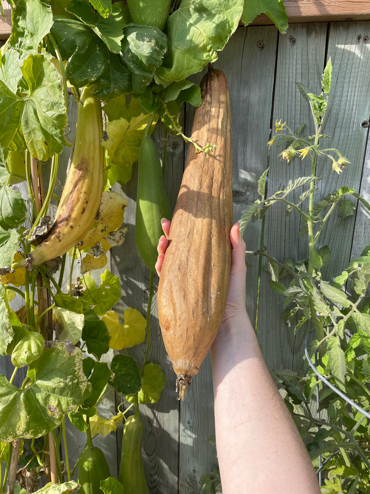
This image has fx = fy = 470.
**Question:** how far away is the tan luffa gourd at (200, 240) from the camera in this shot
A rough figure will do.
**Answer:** 0.61 meters

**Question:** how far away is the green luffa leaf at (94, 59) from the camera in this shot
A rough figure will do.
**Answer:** 0.64 meters

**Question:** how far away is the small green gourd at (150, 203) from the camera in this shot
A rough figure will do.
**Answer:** 0.70 meters

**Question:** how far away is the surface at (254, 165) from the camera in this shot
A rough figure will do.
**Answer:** 0.82 meters

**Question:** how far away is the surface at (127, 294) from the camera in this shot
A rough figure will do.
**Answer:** 0.93 meters

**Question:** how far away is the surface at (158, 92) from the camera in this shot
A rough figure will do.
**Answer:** 0.70 meters

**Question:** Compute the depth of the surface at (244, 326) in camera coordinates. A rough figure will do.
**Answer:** 0.67 meters

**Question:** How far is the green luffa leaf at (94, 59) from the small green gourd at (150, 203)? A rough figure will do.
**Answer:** 0.21 meters

